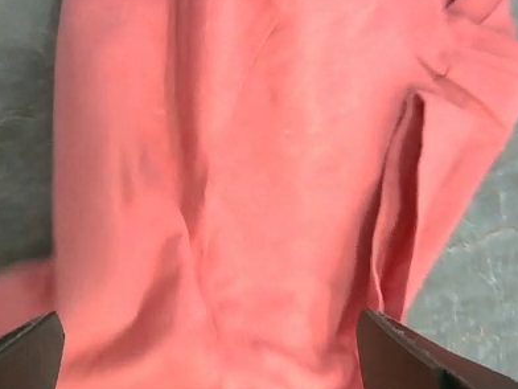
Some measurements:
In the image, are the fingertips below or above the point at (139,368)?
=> above
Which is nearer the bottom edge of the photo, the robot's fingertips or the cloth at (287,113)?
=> the robot's fingertips
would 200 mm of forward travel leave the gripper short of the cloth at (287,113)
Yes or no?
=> no
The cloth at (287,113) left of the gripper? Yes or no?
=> no
